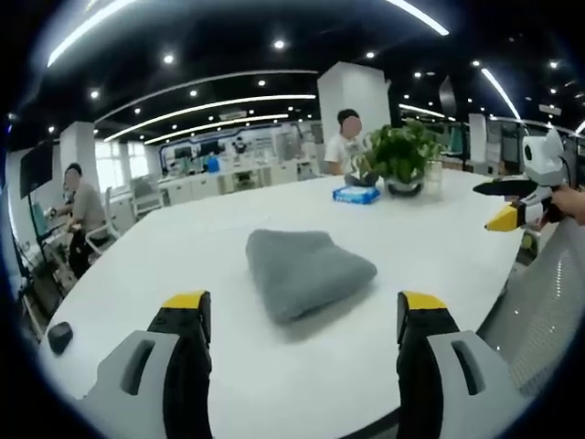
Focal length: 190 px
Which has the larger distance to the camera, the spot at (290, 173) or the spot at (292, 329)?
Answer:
In this photo, of the spot at (290, 173) and the spot at (292, 329), the more distant one is the spot at (290, 173).
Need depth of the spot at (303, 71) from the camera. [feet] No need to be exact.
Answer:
The depth of the spot at (303, 71) is 11 ft.
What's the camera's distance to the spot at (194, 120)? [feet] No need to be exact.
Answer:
In this image, the depth of the spot at (194, 120) is roughly 16 ft.
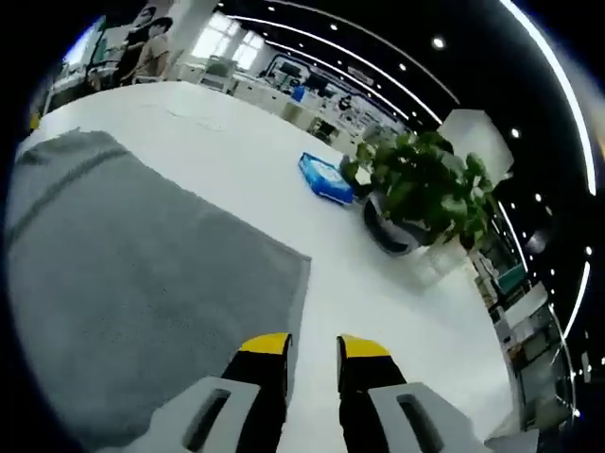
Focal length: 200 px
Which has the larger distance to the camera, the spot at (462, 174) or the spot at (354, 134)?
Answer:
In this photo, of the spot at (462, 174) and the spot at (354, 134), the more distant one is the spot at (354, 134).
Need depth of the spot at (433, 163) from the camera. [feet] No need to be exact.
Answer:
The depth of the spot at (433, 163) is 1 ft.
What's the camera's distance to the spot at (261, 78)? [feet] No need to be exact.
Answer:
In this image, the depth of the spot at (261, 78) is roughly 13 ft.
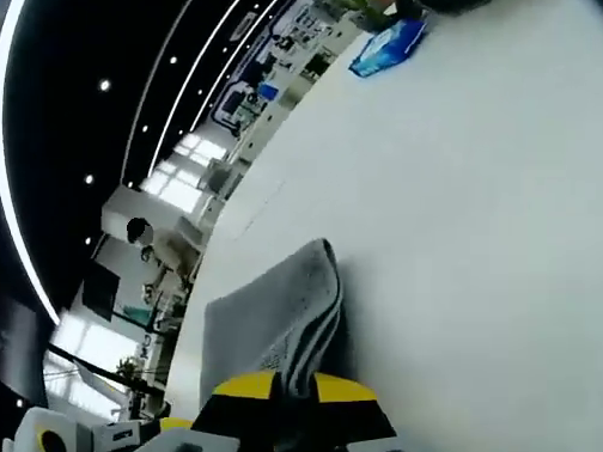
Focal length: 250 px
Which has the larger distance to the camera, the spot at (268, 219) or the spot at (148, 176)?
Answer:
In this photo, of the spot at (268, 219) and the spot at (148, 176), the more distant one is the spot at (148, 176).
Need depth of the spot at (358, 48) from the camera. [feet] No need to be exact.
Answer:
The depth of the spot at (358, 48) is 2 ft.
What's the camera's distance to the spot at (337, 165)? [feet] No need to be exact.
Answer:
In this image, the depth of the spot at (337, 165) is roughly 1 ft.
